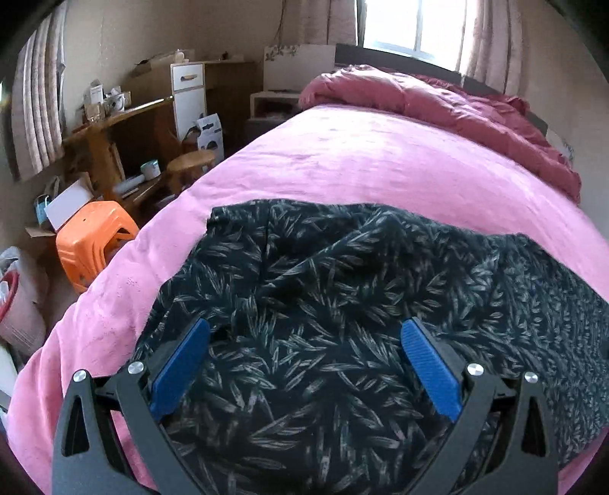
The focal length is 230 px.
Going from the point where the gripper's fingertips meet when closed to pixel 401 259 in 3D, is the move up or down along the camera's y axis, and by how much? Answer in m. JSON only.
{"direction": "up", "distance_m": 0.034}

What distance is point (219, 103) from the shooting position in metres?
1.502

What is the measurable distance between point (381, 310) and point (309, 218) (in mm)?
70

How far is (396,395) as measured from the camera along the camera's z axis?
0.284ft

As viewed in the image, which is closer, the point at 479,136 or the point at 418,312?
the point at 418,312

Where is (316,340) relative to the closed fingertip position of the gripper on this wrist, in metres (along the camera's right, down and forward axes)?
(0.007, 0.005, -0.022)

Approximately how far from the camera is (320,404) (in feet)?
0.279

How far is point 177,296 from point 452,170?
45.6 cm

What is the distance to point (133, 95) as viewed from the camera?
2.761 feet

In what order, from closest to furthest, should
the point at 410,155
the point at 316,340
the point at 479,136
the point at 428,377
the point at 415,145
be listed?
the point at 428,377, the point at 316,340, the point at 410,155, the point at 415,145, the point at 479,136

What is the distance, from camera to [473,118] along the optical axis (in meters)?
0.708

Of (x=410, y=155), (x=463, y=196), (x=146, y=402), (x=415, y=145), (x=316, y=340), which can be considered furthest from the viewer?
(x=415, y=145)

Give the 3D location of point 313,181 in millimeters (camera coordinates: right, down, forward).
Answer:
(12, -90, 272)

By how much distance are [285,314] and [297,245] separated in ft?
0.133

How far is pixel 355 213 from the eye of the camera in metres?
0.151

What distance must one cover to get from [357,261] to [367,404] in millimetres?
74

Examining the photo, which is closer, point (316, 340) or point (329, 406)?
point (329, 406)

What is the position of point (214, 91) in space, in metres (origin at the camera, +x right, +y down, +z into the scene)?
(-0.695, -1.294, 1.408)

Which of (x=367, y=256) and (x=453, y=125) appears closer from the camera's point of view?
(x=367, y=256)

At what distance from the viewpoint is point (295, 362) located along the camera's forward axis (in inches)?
3.92

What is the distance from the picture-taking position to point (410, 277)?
0.419ft

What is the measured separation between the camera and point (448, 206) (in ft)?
0.816

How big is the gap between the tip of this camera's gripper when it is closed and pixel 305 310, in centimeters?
1.5

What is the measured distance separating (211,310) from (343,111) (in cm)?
79.8

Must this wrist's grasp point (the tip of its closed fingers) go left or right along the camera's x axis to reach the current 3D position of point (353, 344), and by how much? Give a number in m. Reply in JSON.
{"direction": "right", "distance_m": 0.025}

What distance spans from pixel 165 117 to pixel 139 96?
10.87 inches

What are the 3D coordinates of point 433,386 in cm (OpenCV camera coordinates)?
(4.9, 4.9, 6.9)
